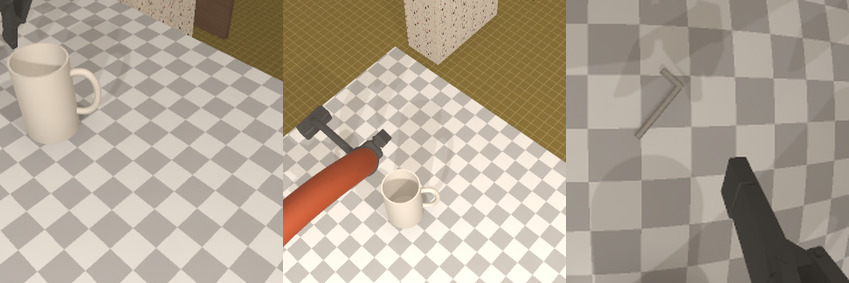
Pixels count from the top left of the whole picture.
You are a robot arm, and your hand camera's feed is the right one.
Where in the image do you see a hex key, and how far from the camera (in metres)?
(663, 102), 0.203 metres

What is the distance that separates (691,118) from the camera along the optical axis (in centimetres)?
21.6

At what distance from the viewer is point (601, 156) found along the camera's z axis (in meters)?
0.194

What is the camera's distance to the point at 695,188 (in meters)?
0.222

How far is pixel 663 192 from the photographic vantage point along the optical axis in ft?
0.698

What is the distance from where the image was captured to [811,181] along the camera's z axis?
0.266 metres

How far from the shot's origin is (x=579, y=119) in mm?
186
